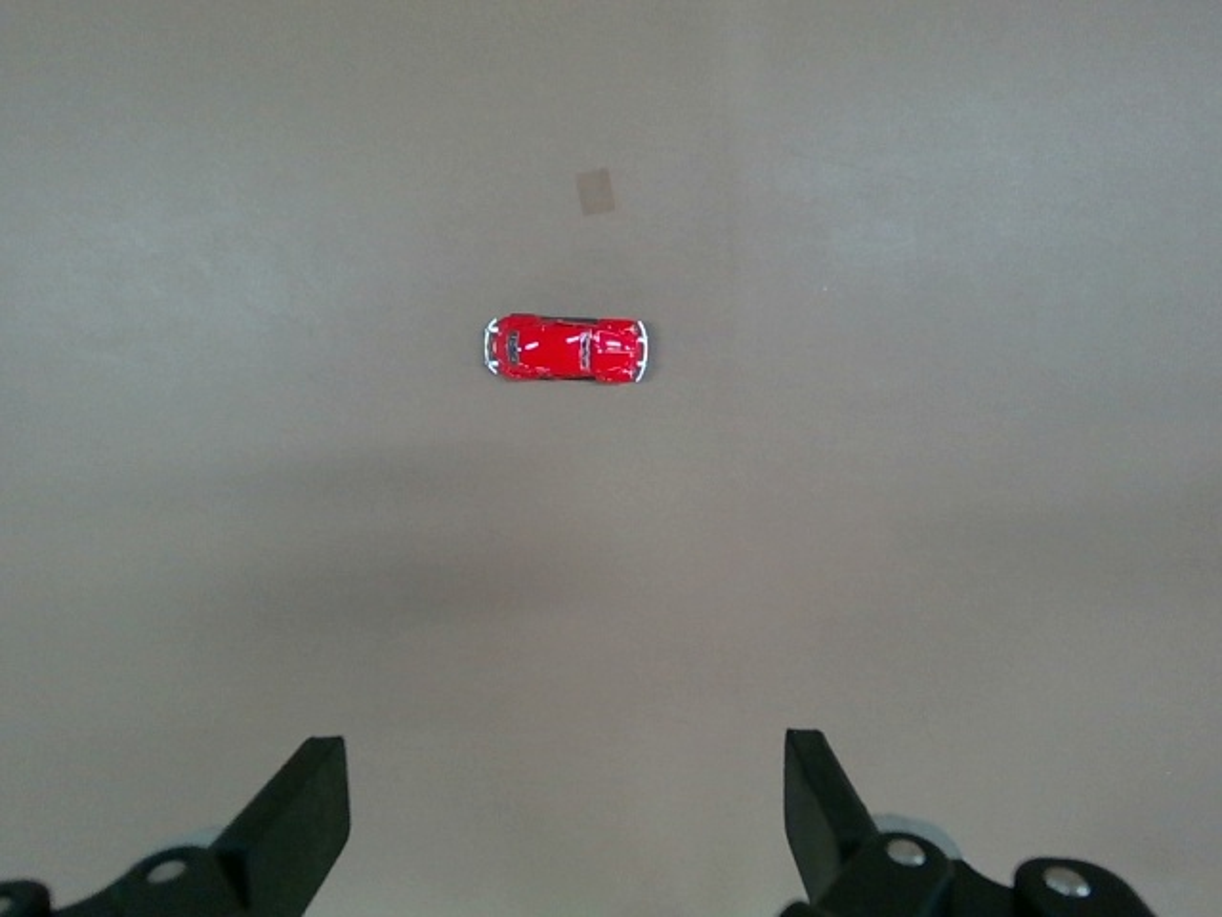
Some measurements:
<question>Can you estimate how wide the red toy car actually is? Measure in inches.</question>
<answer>1.7in</answer>
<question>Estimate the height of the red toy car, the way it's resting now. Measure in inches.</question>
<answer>1.1in</answer>
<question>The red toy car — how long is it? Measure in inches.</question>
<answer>4.6in</answer>
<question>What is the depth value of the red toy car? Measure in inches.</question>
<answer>20.6in</answer>
